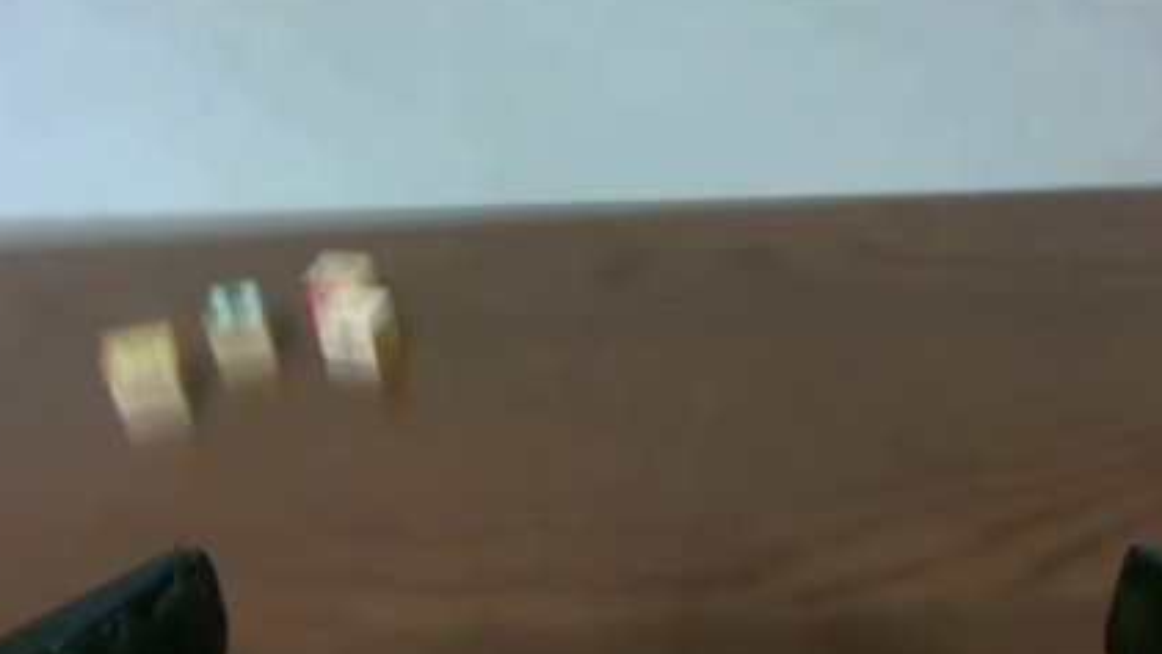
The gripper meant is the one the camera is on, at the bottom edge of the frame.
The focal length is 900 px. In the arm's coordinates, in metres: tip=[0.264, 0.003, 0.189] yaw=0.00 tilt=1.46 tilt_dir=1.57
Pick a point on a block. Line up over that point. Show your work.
Block: at (142, 357)
Going straight down, the gripper lands: below the picture
Offset right in the picture: about -0.250 m
Offset up in the picture: about 0.287 m
Picture right, in the arm's axes = (cos(yaw), sin(yaw)) = (cos(0.00), sin(0.00)) = (1.000, 0.000)
Picture up, in the arm's axes = (-sin(yaw), cos(yaw)) = (0.000, 1.000)
Move = offset right * picture right + offset up * picture up = -0.250 * (1.000, 0.000) + 0.287 * (0.000, 1.000) = (-0.250, 0.287) m
Target = tip + move = (0.264, 0.003) + (-0.250, 0.287) = (0.014, 0.290) m
Length of the move = sqrt((-0.250)^2 + 0.287^2) = 0.381 m
Lined up already (within 0.02 m)? 0.381 >= 0.02, so no
